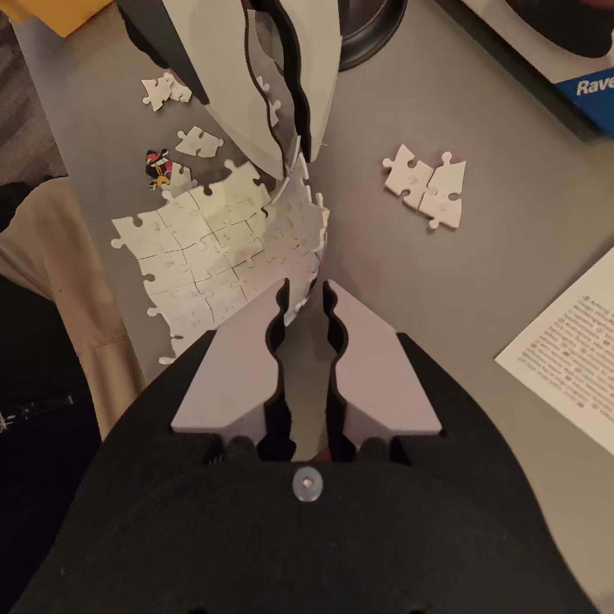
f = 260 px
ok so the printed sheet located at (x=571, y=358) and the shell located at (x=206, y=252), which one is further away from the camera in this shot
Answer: the shell
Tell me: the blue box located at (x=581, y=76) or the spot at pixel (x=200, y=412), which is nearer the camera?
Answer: the spot at pixel (x=200, y=412)
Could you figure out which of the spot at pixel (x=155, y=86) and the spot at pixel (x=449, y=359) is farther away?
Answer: the spot at pixel (x=155, y=86)
